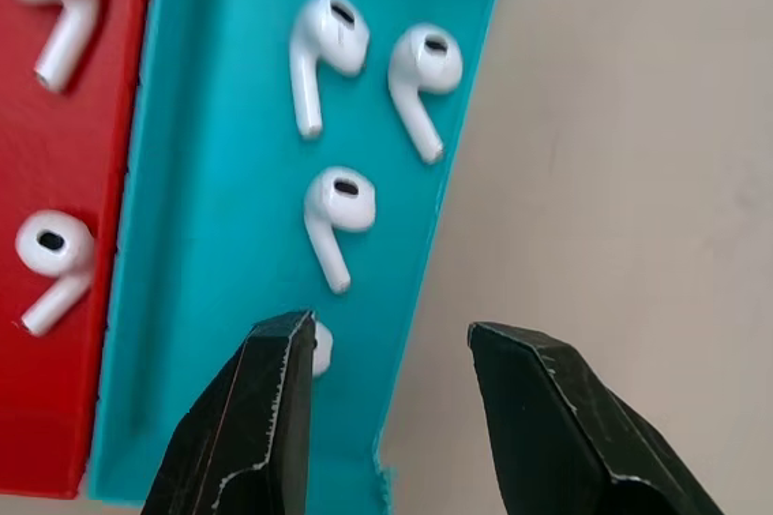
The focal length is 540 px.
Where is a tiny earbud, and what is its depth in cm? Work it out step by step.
Location: (53, 243)
Edge pixels: (51, 211), (61, 318)
Apparent size = √((61 − 51)² + (318 − 211)²) = 107 px
Physical size ≈ 2.5 cm
Depth = focal length × physical size ÷ apparent size = 540 × 2.5 ÷ 107 = 12.6 cm
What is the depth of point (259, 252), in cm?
13.3
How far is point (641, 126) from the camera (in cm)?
14.4
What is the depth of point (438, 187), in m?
0.136
